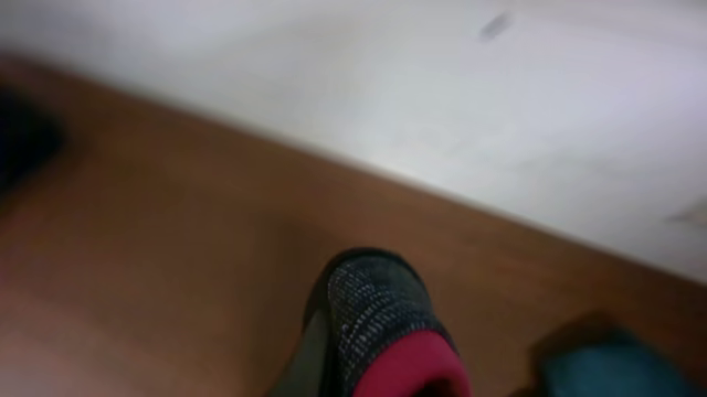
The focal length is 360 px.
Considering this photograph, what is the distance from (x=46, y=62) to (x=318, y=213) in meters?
0.723

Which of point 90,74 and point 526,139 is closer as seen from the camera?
point 526,139

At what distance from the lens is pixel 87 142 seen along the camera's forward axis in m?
0.689

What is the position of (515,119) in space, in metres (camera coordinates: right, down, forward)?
(0.221, -0.104, 0.479)

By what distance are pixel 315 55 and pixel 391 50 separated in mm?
118

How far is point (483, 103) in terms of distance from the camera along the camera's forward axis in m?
0.477

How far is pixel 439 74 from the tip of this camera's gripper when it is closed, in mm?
434

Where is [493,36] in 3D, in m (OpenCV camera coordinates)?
(0.161, -0.181, 0.401)

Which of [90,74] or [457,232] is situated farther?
[90,74]

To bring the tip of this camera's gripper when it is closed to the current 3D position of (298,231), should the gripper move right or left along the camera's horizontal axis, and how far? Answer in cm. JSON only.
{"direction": "left", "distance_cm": 8.8}

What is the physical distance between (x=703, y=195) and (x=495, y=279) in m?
0.290

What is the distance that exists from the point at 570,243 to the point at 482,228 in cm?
15.8

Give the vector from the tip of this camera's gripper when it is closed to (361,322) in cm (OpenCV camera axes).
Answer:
(0.3, -0.7, -1.7)

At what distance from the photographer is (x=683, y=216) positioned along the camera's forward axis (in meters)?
0.507

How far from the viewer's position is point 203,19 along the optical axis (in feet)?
1.757

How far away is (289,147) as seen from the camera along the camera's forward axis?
0.708 m

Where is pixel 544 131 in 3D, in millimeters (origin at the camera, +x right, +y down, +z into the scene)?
(259, -88, 477)

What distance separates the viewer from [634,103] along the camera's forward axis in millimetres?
401

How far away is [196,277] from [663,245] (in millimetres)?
750

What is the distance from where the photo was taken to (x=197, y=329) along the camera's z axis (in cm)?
52.9

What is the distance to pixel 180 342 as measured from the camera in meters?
0.518

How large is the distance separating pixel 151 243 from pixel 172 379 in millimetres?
220

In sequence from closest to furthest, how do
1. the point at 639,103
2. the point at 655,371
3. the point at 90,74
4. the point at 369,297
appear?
the point at 369,297 < the point at 639,103 < the point at 655,371 < the point at 90,74

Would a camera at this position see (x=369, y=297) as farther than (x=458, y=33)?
No

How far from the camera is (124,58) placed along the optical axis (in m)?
0.692

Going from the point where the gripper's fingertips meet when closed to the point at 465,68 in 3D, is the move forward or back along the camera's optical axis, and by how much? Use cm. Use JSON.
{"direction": "forward", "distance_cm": 35.0}

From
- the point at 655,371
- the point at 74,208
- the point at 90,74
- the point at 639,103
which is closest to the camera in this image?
the point at 639,103
